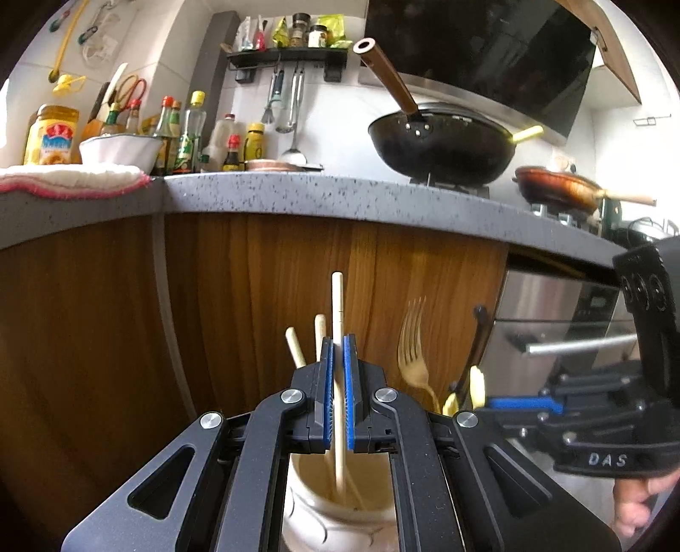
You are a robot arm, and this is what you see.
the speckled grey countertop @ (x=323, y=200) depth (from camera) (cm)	25.6
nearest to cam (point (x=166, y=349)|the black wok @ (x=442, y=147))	point (x=166, y=349)
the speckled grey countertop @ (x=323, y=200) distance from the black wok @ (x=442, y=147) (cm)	31.5
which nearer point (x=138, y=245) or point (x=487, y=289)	point (x=138, y=245)
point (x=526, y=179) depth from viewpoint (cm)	58.7
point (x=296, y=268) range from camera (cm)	30.6
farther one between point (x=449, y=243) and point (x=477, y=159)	point (x=477, y=159)
